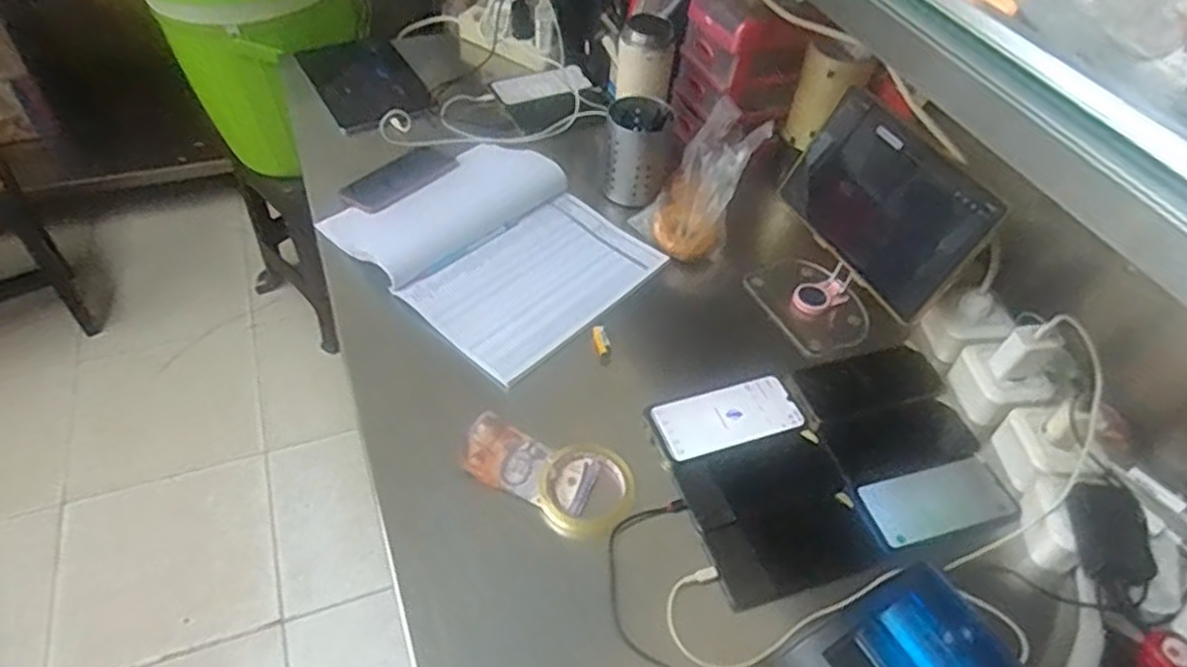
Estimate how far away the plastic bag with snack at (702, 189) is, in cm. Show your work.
Edge pixels: (771, 120), (671, 257)
True size parallel to the image plane: about 22.8 cm
Apparent size = sqrt((771 - 671)^2 + (257 - 120)^2) = 170 px
Focal length: about 730 px
Depth = focal length * true size / apparent size = 730 * 22.8 / 170 = 97.9 cm
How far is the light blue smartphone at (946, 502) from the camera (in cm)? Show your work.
Edge pixels: (871, 520), (999, 483)
True size parallel to the image plane: about 13.7 cm
Apparent size = sqrt((999 - 871)^2 + (520 - 483)^2) = 133 px
Depth = focal length * true size / apparent size = 730 * 13.7 / 133 = 75.2 cm
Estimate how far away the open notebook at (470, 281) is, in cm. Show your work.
Edge pixels: (317, 223), (665, 263)
True size parallel to the image plane: about 46.0 cm
Apparent size = sqrt((665 - 317)^2 + (263 - 223)^2) = 350 px
Depth = focal length * true size / apparent size = 730 * 46.0 / 350 = 95.9 cm
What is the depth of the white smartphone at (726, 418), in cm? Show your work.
Edge pixels: (659, 437), (791, 399)
True size parallel to the image plane: about 15.1 cm
Apparent size = sqrt((791 - 659)^2 + (437 - 399)^2) = 137 px
Depth = focal length * true size / apparent size = 730 * 15.1 / 137 = 80.5 cm
